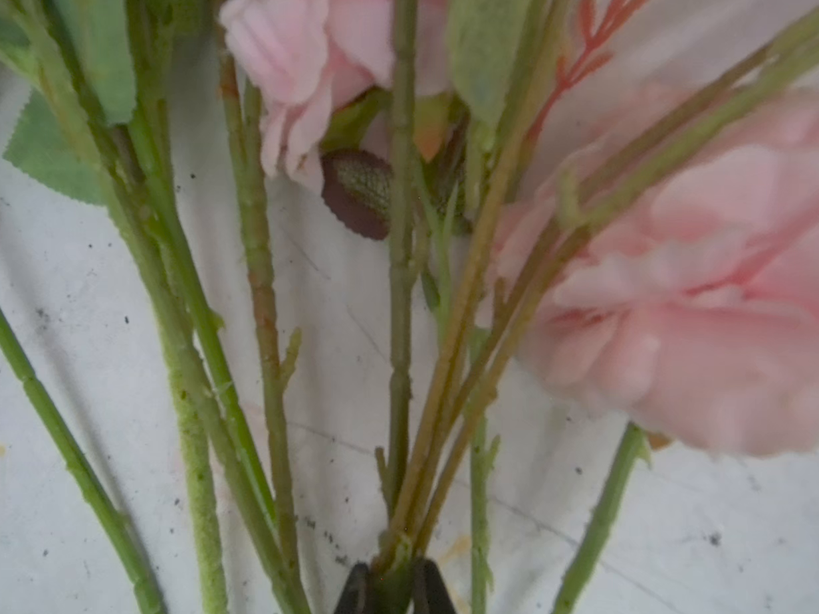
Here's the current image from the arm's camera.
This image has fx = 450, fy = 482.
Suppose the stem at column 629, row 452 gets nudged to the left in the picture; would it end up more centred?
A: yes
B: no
A
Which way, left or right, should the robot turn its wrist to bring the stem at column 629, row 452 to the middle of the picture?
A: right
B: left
A
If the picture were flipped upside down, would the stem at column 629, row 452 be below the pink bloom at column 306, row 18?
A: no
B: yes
A
